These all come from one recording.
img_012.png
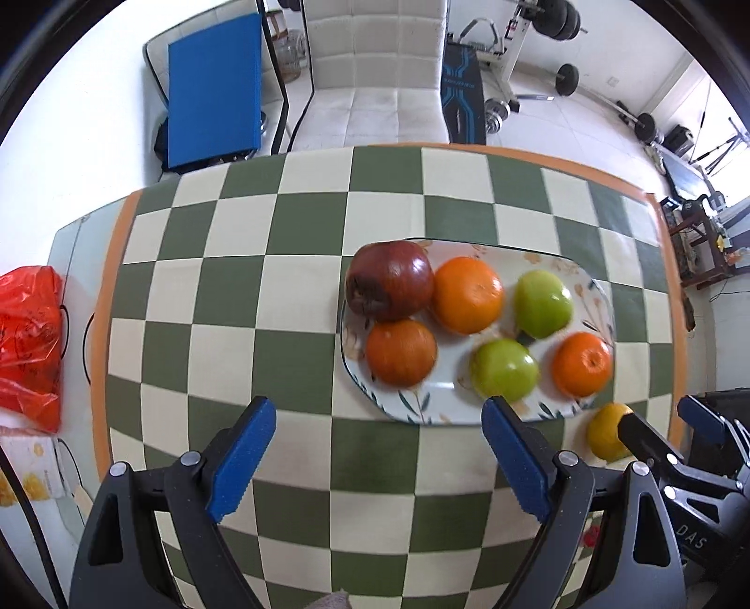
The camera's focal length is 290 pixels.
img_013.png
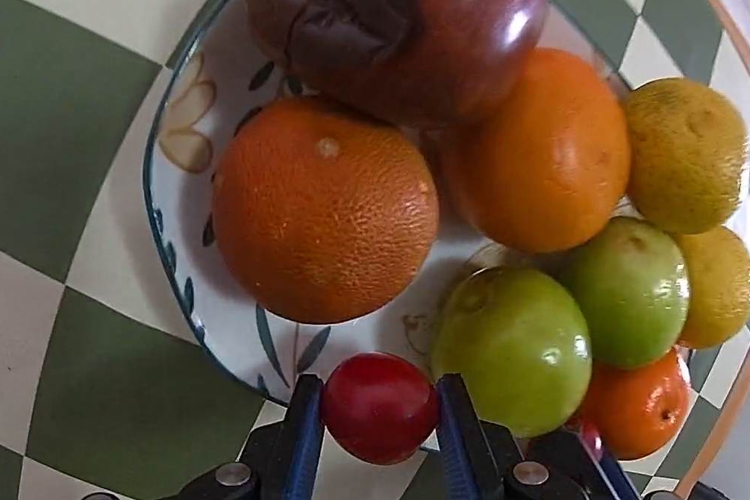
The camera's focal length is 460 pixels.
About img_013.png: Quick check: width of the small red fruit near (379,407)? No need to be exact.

I'd put it at 3 centimeters.

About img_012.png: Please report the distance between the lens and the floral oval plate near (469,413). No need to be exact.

The floral oval plate near (469,413) sits about 23 centimeters away.

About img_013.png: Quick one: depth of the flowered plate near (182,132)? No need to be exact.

10 centimeters, roughly.

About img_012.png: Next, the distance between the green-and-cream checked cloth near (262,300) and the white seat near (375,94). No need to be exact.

~79 centimeters

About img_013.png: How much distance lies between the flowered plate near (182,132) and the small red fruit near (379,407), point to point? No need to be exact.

Roughly 8 centimeters in a straight line.

